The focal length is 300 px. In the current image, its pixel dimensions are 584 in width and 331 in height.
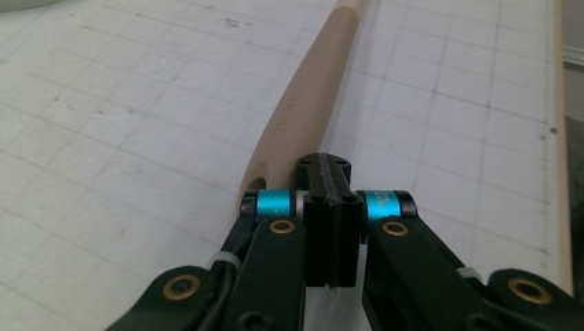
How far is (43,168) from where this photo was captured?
124mm

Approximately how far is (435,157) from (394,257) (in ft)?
0.24

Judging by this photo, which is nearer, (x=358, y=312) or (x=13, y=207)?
(x=358, y=312)

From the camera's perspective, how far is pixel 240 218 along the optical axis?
0.263 ft

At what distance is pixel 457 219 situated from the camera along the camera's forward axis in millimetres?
109

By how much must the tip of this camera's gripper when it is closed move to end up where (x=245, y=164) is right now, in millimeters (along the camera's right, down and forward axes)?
(-28, -8, 9)

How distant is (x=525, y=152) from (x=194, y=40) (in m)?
0.16

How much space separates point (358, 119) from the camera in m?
0.13

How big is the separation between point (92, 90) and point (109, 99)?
0.48 inches

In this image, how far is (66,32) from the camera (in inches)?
6.52

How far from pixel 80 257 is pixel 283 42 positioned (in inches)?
5.14

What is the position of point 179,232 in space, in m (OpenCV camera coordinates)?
(-0.041, 0.025, 0.110)

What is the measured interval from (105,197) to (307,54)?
10.8 centimetres

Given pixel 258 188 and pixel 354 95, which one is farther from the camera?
pixel 354 95

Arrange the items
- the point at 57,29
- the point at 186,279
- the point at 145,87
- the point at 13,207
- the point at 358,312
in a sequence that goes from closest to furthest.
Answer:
1. the point at 186,279
2. the point at 358,312
3. the point at 13,207
4. the point at 145,87
5. the point at 57,29

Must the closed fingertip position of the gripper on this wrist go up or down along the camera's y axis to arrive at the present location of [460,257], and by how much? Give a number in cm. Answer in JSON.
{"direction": "down", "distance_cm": 2.4}

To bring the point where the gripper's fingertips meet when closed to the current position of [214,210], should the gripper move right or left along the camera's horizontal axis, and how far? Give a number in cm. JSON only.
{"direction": "left", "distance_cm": 3.9}

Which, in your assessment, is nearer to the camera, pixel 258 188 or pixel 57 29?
pixel 258 188

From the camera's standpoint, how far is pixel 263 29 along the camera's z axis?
0.16 meters

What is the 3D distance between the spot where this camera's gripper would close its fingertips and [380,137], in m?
0.04

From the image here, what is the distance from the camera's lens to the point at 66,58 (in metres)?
0.16

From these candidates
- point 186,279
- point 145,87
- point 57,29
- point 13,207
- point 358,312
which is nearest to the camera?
point 186,279

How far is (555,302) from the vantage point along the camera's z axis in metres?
0.05

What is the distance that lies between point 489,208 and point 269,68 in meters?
0.11

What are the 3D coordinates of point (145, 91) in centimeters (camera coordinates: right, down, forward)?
(-7.1, -3.5, 14.3)

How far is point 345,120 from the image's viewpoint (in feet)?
0.43

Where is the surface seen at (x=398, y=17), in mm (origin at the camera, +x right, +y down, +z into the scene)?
(59, -82, 164)
